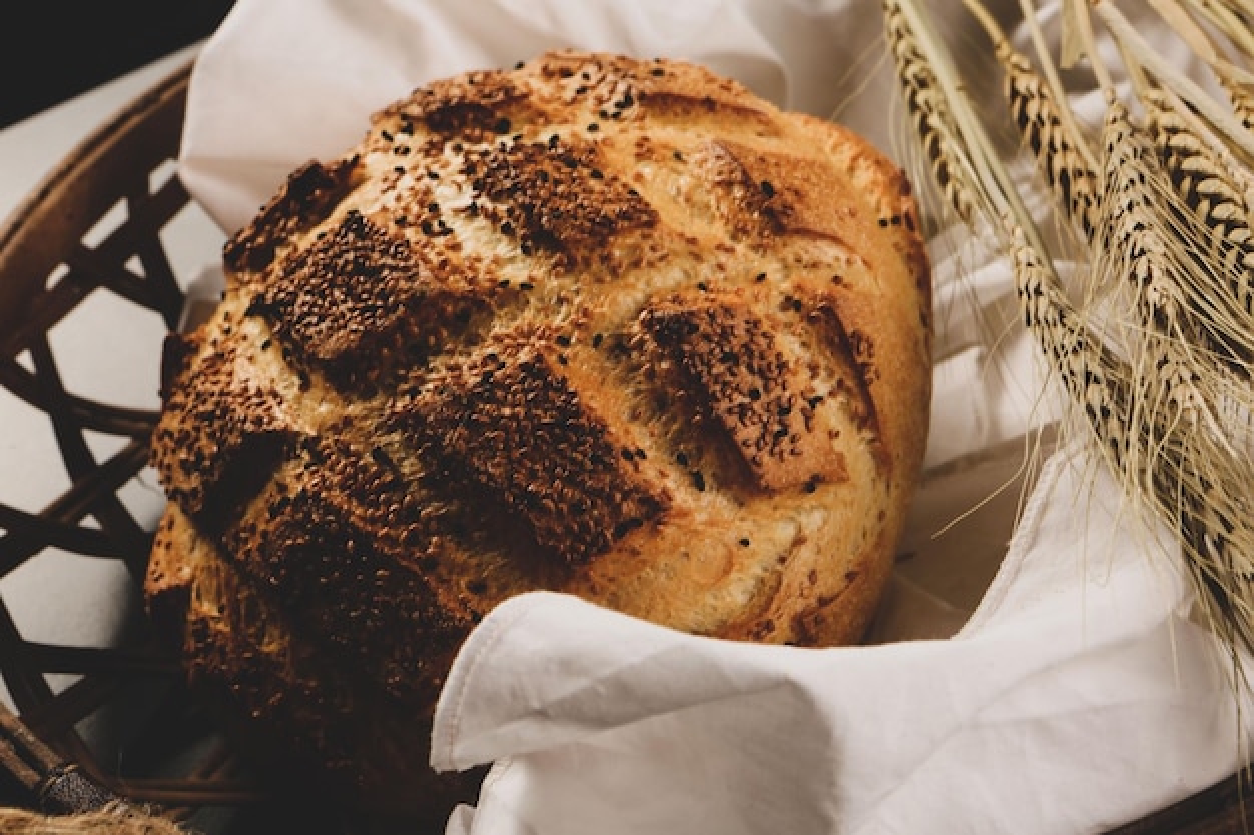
**So how long's the bread loaf?
A: 22 centimeters
B: 2 centimeters
C: 5 centimeters
D: 11 centimeters**
A

**What's the depth of the bread loaf in this frame?
A: 94 centimeters
B: 47 centimeters**
B

